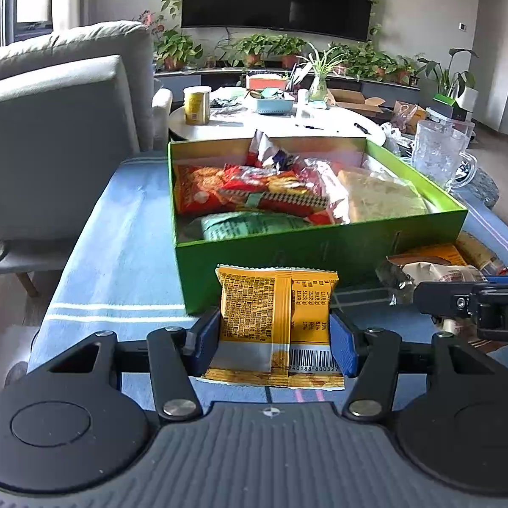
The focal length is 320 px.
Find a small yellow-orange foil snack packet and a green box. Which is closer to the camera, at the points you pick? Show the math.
Small yellow-orange foil snack packet: pixel (274, 337), depth ≈ 13.1 cm
Green box: pixel (352, 250), depth ≈ 25.5 cm
Depths: 13.1 < 25.5
Answer: small yellow-orange foil snack packet
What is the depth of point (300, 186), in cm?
27.9
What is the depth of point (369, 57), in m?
2.275
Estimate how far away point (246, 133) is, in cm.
88.1
